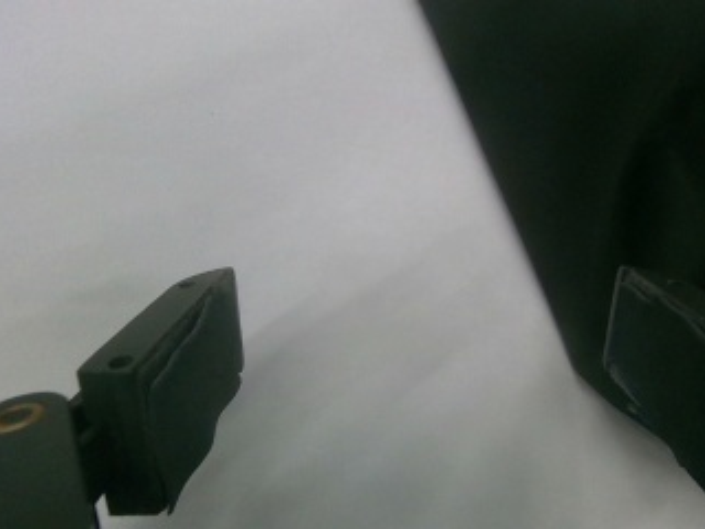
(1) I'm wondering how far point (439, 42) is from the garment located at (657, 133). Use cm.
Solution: 9.3 cm.
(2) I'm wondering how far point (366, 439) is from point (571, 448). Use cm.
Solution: 5.8 cm.
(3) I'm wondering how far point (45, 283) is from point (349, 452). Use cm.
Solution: 8.6 cm.
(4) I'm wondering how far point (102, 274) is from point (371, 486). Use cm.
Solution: 8.6 cm.
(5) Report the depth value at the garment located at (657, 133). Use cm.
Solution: 18.1 cm.
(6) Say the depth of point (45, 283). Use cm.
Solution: 12.2 cm.
